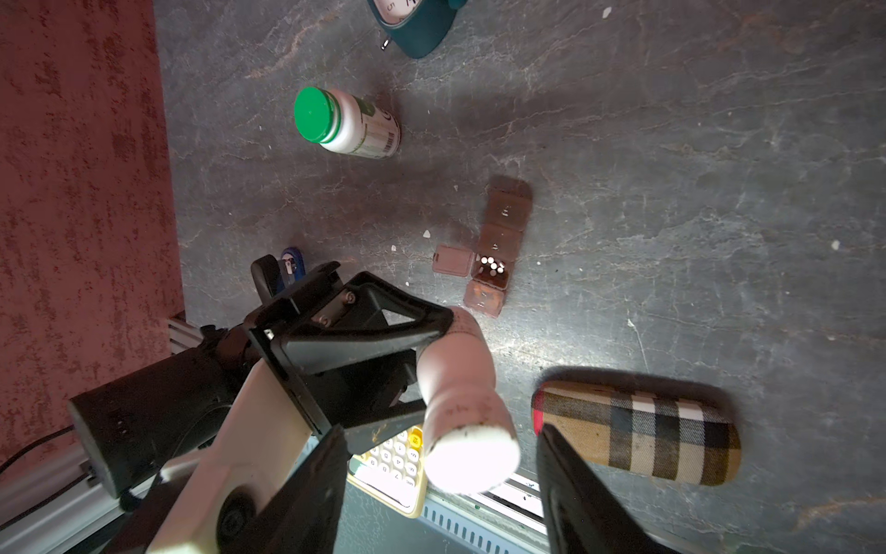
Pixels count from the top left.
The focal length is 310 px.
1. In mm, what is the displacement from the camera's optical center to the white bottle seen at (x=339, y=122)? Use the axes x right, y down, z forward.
(-84, -118, 268)
